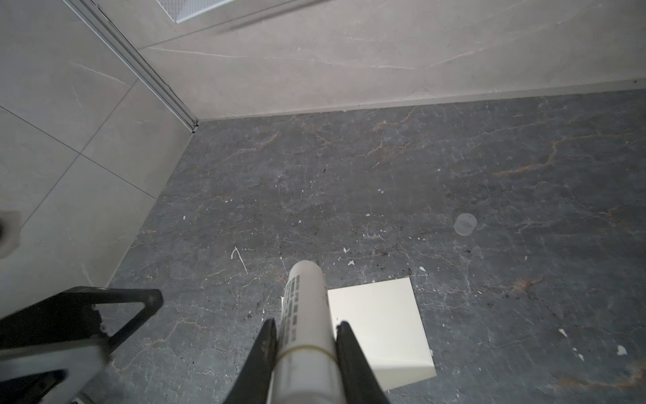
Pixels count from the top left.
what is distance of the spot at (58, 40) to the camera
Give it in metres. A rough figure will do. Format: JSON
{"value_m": 0.53}
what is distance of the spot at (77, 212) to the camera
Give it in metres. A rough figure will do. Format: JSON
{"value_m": 0.58}
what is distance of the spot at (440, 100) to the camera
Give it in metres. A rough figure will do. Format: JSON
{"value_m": 0.49}
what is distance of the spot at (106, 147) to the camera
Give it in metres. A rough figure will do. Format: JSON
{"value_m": 0.63}
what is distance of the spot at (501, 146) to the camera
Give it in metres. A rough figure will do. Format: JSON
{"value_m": 0.40}
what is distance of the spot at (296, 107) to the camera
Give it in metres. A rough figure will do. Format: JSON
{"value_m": 0.64}
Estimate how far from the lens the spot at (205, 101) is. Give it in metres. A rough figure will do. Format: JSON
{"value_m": 0.73}
